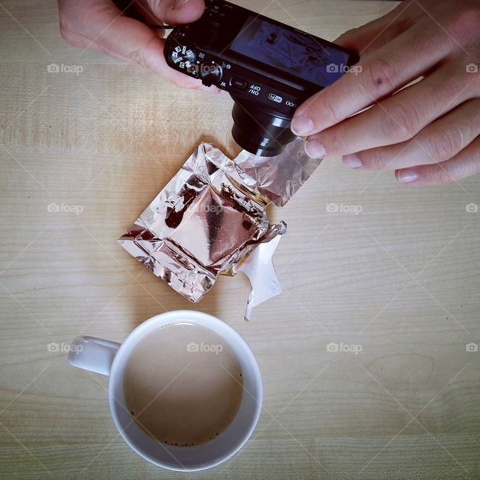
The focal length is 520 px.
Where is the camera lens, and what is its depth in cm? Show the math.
Pixel: (260, 128)
Opposite edges: (232, 111), (285, 144)
Apparent span = √((285 - 232)² + (144 - 111)²) = 62 px
Real span ≈ 3.7 cm
Depth = focal length × real span / apparent span = 520 × 3.7 / 62 = 31.0 cm
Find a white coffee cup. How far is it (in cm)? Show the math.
Pixel: (123, 418)
Opposite edges: (73, 341), (250, 433)
Apparent span = √((250 - 73)² + (433 - 341)²) = 199 px
Real span ≈ 11.6 cm
Depth = focal length × real span / apparent span = 520 × 11.6 / 199 = 30.3 cm
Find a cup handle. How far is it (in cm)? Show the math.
Pixel: (93, 354)
Opposite edges: (68, 352), (116, 354)
Apparent span = √((116 - 68)² + (354 - 352)²) = 48 px
Real span ≈ 2.8 cm
Depth = focal length × real span / apparent span = 520 × 2.8 / 48 = 30.3 cm
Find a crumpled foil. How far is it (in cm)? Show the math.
Pixel: (219, 221)
Opposite edges: (151, 270), (307, 157)
Apparent span = √((307 - 151)² + (270 - 157)²) = 193 px
Real span ≈ 13.3 cm
Depth = focal length × real span / apparent span = 520 × 13.3 / 193 = 35.8 cm
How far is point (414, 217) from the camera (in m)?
0.366
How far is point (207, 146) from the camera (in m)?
0.359
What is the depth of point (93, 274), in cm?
35.2
